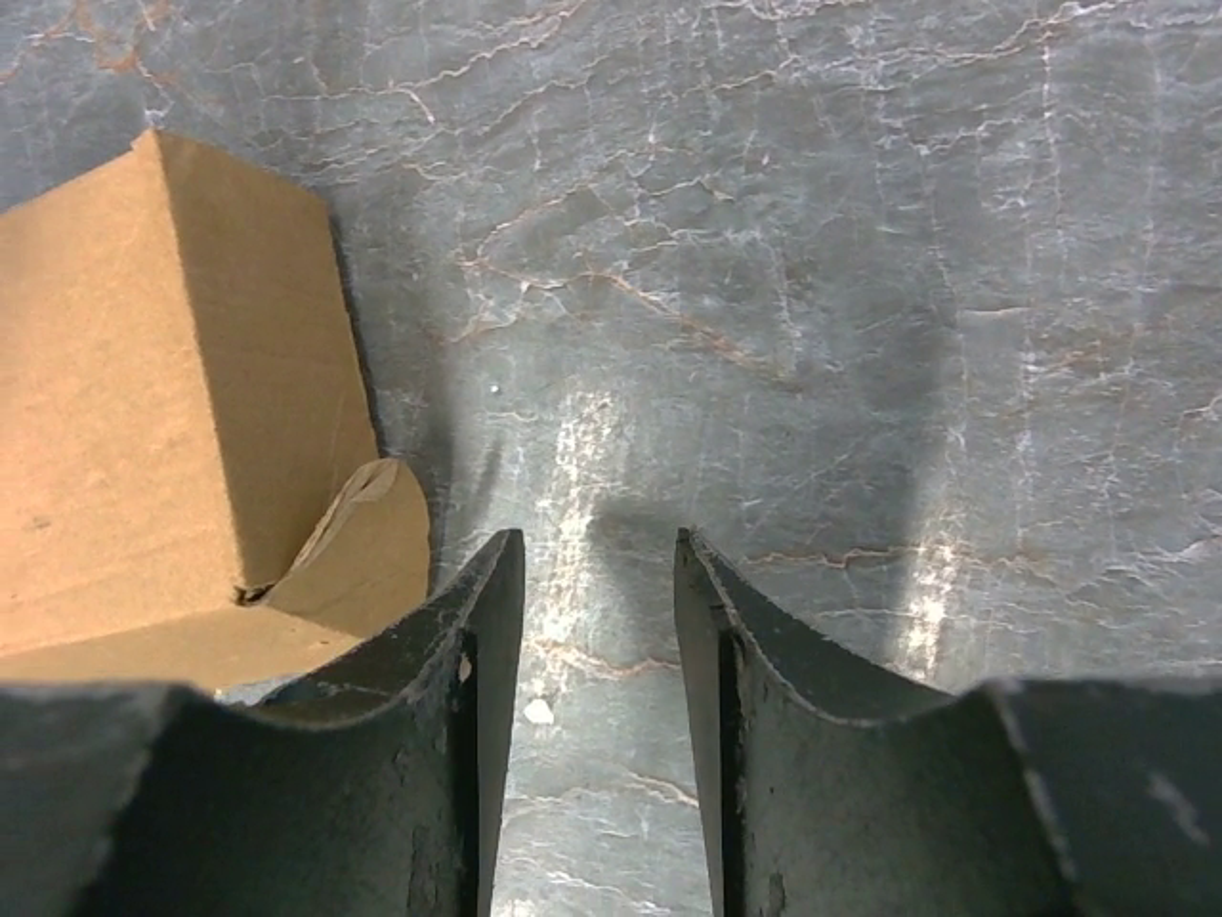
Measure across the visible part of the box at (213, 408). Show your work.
Physical size ≈ 12.7 cm
Opposite edges: (213, 149), (213, 686)
Size in the image = 686 - 149 = 537 px
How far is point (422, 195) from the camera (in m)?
0.18
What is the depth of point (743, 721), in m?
0.08
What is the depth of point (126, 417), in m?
0.15
